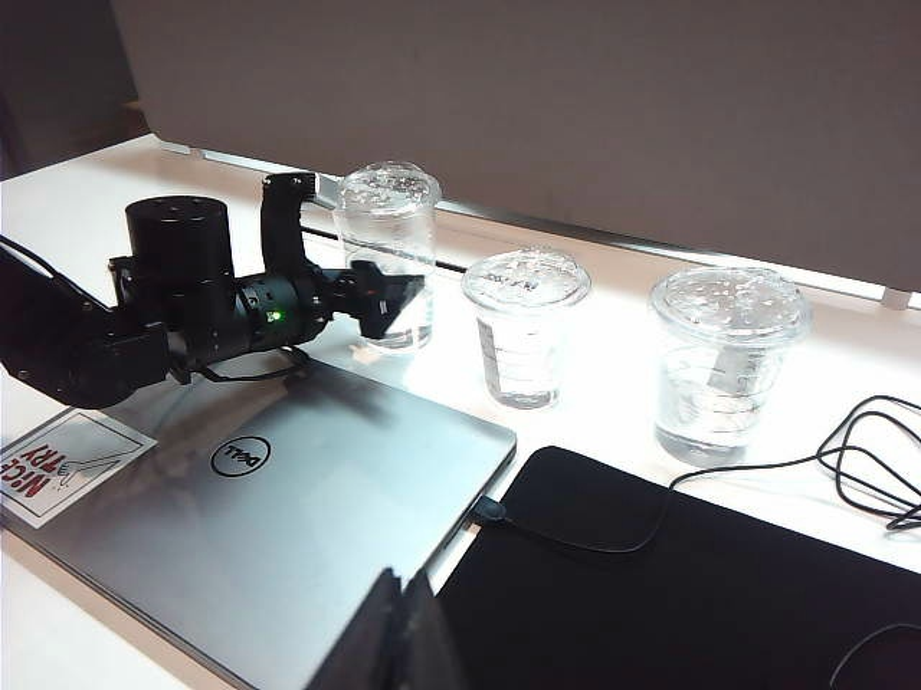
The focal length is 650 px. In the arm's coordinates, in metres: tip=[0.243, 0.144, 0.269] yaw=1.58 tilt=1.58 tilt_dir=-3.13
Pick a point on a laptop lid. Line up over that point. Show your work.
Laptop lid: pixel (275, 489)
Going straight down, the gripper lands: below the picture
Error right in the picture: about -0.126 m
Error up in the picture: about 0.255 m
Picture right, in the arm's axes = (cos(yaw), sin(yaw)) = (cos(1.58), sin(1.58)) = (-0.009, 1.000)
Picture up, in the arm's axes = (-sin(yaw), cos(yaw)) = (-1.000, -0.009)
Move = error right * picture right + error up * picture up = -0.126 * (-0.009, 1.000) + 0.255 * (-1.000, -0.009) = (-0.254, -0.128) m
Target = tip + move = (0.243, 0.144) + (-0.254, -0.128) = (-0.011, 0.016) m
Distance to move = sqrt((-0.254)^2 + (-0.128)^2) = 0.284 m
Already lined up (within 0.02 m)? 0.284 >= 0.02, so no
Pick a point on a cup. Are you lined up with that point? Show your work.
Cup: pixel (392, 216)
Going straight down, the gripper lands: below the picture
Error right in the picture: about -0.057 m
Error up in the picture: about 0.400 m
Picture right, in the arm's axes = (cos(yaw), sin(yaw)) = (cos(1.58), sin(1.58)) = (-0.009, 1.000)
Picture up, in the arm's axes = (-sin(yaw), cos(yaw)) = (-1.000, -0.009)
Move = error right * picture right + error up * picture up = -0.057 * (-0.009, 1.000) + 0.400 * (-1.000, -0.009) = (-0.399, -0.061) m
Target = tip + move = (0.243, 0.144) + (-0.399, -0.061) = (-0.156, 0.083) m
Distance to move = sqrt((-0.399)^2 + (-0.061)^2) = 0.404 m
Lined up (within 0.02 m)? 0.404 >= 0.02, so no
